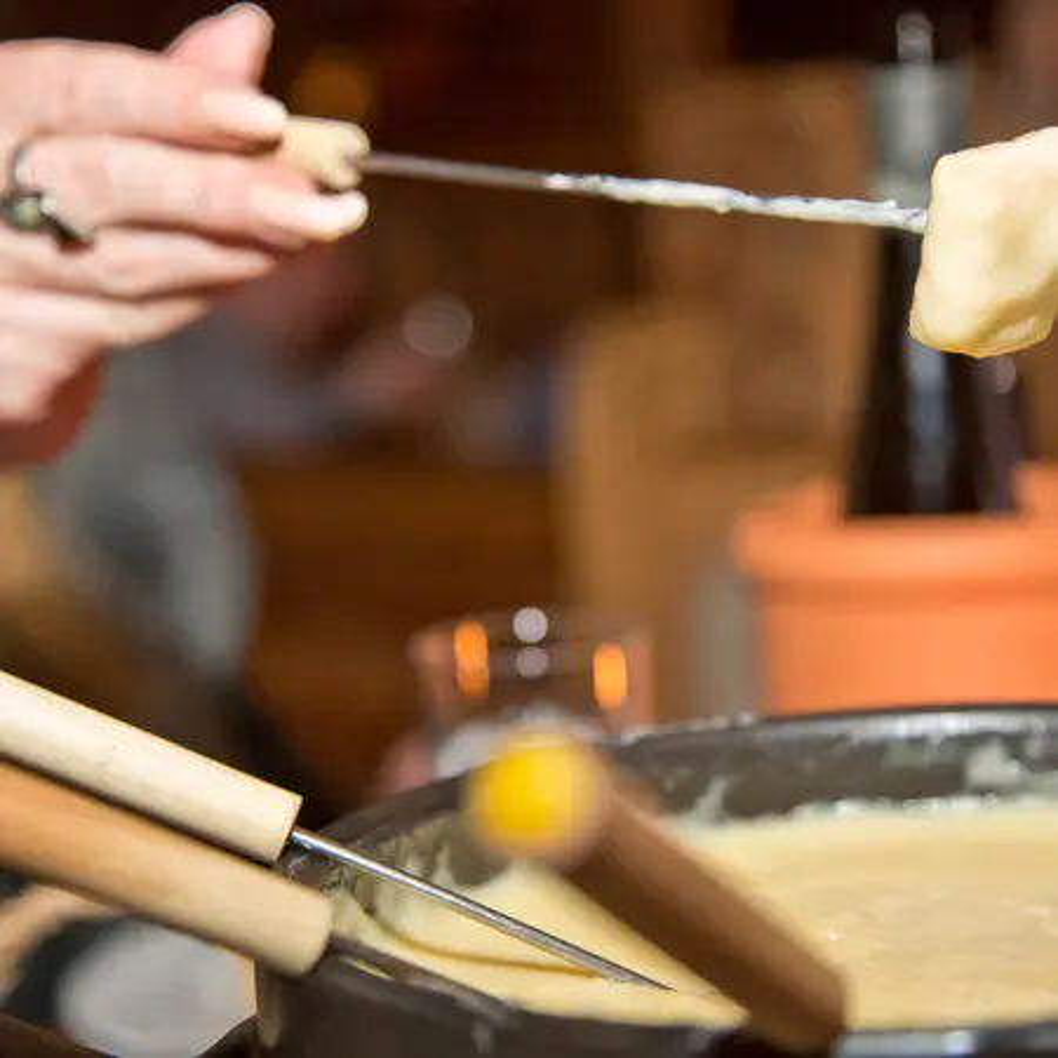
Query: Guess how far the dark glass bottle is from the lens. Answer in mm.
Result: About 1082mm.
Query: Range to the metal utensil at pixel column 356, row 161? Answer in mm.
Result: Looks like 909mm.
